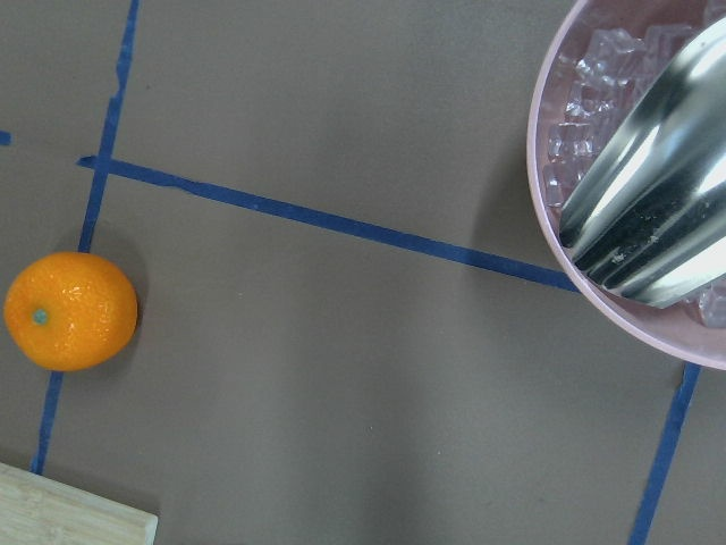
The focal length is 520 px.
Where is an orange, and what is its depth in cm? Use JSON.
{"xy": [72, 307], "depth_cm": 31.1}
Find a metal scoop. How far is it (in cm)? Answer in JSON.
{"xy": [643, 218], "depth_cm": 25.1}
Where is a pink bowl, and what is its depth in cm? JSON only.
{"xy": [669, 329], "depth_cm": 26.0}
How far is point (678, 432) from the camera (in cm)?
32.0
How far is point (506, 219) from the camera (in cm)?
32.8
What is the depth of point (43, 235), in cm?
36.8
